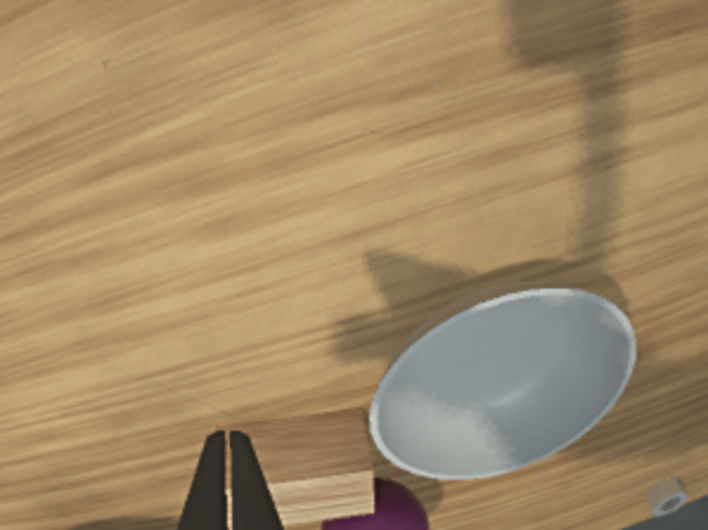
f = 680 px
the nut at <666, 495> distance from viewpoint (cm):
41
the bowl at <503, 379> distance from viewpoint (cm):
31
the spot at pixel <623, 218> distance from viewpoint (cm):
27
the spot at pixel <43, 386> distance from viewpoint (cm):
27
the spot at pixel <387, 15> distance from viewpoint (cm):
20
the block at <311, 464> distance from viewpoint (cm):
29
